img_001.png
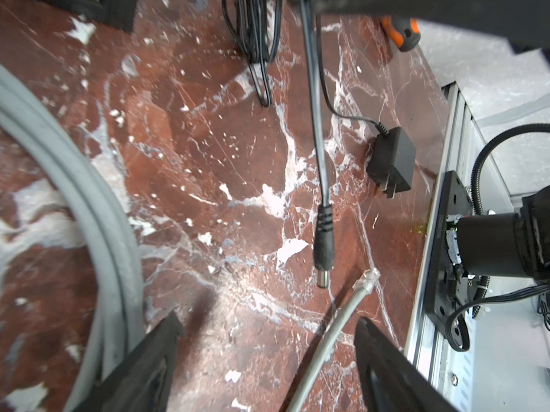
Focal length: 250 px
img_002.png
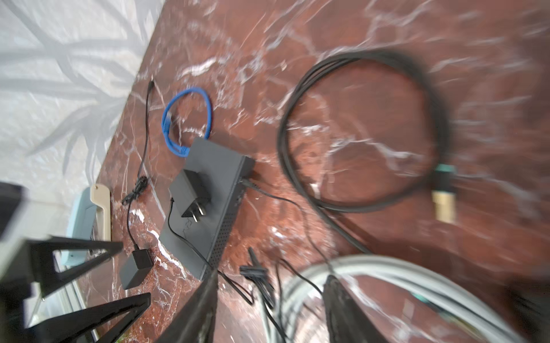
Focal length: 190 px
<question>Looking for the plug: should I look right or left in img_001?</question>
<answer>right</answer>
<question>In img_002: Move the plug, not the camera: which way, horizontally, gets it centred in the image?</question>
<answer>right</answer>
